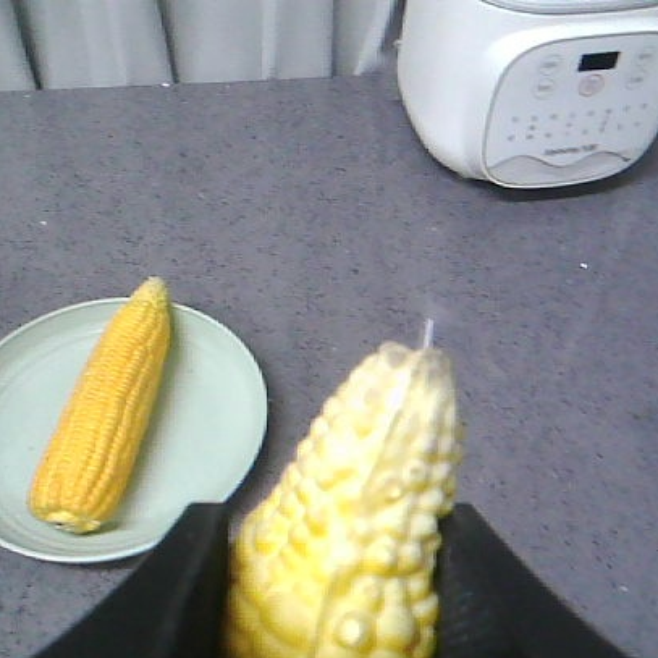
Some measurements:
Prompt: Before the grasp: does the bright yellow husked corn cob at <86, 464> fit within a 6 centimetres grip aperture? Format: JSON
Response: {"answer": true}

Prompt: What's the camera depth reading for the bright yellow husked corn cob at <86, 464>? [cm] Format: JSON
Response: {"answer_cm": 44.2}

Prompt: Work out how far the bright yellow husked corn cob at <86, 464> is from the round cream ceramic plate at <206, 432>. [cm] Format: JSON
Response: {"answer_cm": 9.6}

